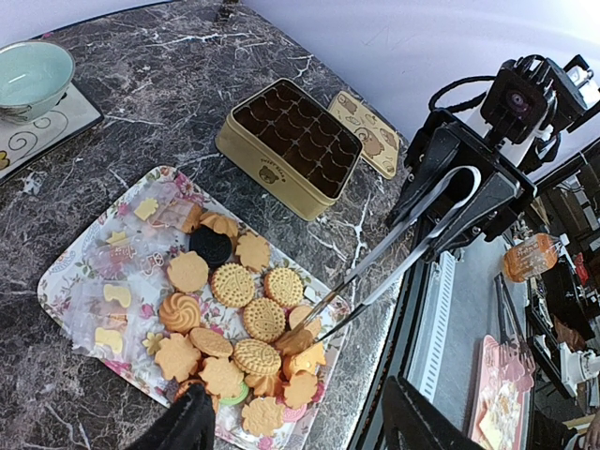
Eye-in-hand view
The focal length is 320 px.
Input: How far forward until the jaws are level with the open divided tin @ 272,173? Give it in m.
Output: 0.342 m
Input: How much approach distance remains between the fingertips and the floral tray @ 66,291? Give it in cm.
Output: 13.0 cm
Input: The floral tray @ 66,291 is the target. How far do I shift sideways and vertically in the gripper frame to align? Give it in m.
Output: 0.207 m to the left / 0.063 m down
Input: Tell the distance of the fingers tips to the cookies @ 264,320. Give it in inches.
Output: 9.6 in
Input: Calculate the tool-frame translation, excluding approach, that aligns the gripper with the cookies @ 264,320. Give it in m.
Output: 0.032 m to the left / 0.138 m down
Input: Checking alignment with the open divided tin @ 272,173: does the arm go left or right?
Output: Left
